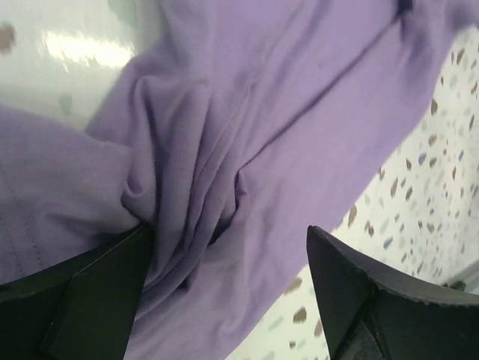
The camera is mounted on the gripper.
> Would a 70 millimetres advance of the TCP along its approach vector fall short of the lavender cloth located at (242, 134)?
Nope.
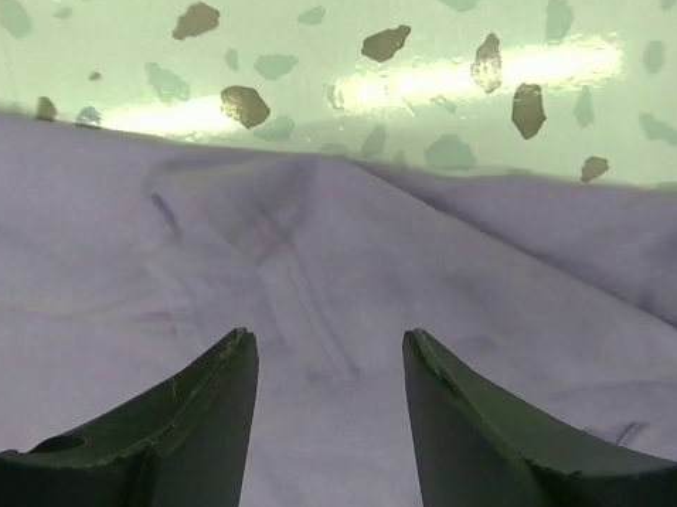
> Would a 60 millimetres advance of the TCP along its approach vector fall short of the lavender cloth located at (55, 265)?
Yep.
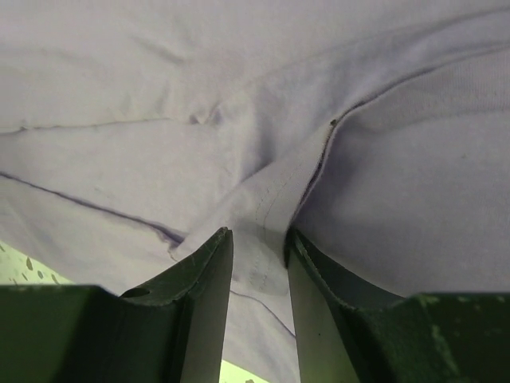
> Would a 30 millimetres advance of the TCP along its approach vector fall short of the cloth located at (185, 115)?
Yep.
